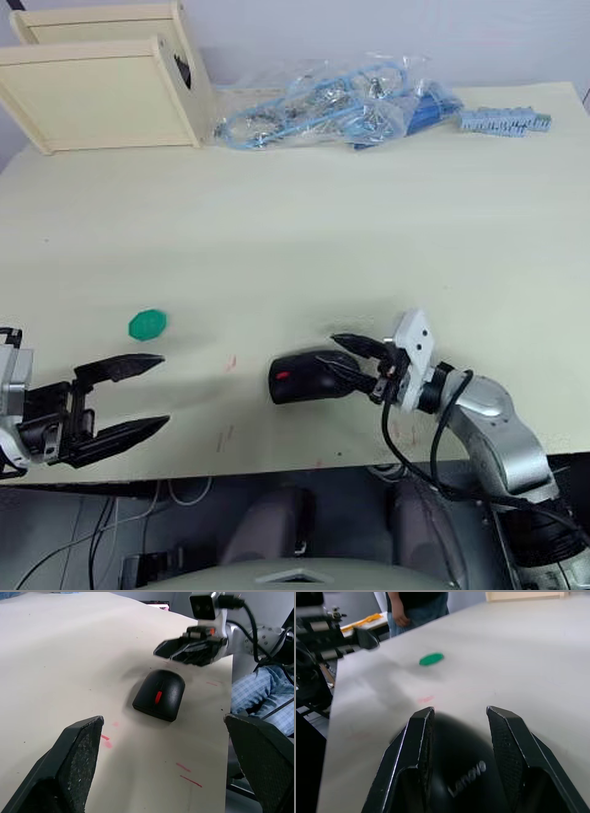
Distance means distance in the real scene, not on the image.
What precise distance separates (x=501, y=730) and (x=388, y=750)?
0.153ft

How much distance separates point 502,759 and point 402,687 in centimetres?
24.2

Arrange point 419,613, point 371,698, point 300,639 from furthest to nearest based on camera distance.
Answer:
point 419,613 > point 371,698 > point 300,639

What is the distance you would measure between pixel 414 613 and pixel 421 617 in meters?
0.037

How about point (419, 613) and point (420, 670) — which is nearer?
point (420, 670)

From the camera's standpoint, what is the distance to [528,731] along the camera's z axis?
6.8 centimetres

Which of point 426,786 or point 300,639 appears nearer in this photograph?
point 426,786

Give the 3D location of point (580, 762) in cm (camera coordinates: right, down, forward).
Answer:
(9.3, 4.2, 12.0)

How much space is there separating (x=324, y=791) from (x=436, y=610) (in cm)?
96.2

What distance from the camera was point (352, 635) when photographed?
24.9 cm

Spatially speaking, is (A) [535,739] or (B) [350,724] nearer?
(A) [535,739]

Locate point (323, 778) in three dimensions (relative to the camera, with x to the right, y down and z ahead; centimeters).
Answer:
(-11.7, 7.7, 17.2)

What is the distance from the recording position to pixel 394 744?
0.216ft

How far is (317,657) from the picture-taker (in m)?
0.228

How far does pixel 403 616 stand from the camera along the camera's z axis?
895 mm

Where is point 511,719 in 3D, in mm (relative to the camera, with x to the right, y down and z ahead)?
(28, 8, 75)

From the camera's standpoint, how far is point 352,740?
20.9 centimetres

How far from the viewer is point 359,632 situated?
240mm

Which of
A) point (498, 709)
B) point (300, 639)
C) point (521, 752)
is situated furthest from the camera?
point (300, 639)

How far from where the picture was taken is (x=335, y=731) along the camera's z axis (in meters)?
0.236

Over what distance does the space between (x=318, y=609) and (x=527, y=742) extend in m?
0.269

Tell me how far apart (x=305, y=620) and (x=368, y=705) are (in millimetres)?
130

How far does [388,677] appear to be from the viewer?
34.8cm
